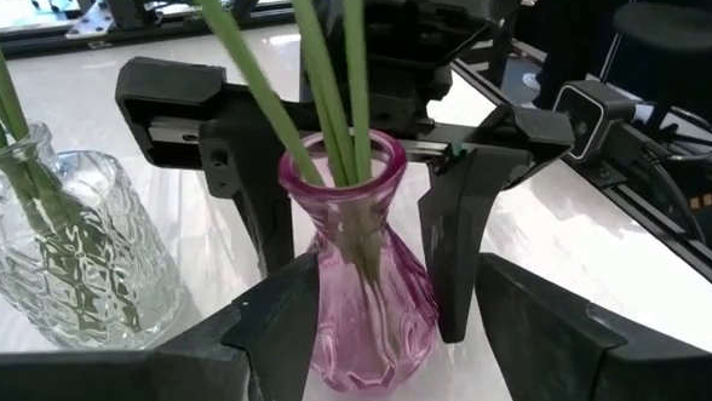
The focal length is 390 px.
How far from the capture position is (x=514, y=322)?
0.083 metres

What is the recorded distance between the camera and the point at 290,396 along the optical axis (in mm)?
79

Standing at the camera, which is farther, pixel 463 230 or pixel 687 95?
pixel 687 95

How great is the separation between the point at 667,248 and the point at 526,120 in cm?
15.3

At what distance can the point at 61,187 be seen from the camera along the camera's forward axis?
149 millimetres

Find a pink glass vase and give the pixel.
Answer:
[357,285]

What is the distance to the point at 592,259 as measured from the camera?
22.9 centimetres

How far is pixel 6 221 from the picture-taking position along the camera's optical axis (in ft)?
0.467

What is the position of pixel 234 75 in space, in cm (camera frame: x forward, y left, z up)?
(44.7, 13.8, 14.2)

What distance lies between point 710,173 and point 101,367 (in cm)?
198.0

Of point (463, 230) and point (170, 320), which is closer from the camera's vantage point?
point (463, 230)

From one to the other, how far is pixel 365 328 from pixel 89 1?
28.78 inches

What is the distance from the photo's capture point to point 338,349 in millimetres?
138

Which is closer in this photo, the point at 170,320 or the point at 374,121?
the point at 374,121

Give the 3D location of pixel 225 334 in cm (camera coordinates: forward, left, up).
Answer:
(6.2, 2.1, -2.1)

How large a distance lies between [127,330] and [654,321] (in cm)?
26.0

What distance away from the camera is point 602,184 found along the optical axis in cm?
27.3

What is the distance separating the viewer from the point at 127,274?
171 mm
